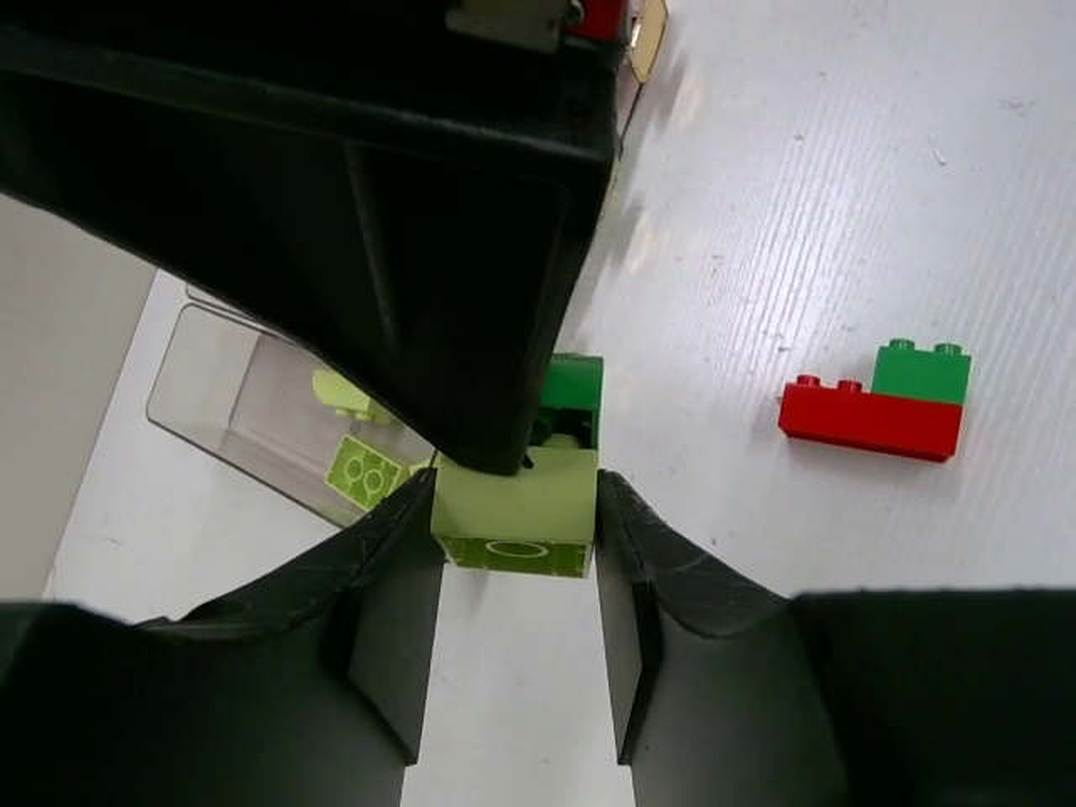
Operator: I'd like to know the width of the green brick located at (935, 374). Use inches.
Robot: approximately 0.7 in
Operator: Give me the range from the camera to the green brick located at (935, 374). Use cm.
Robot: approximately 24.5 cm
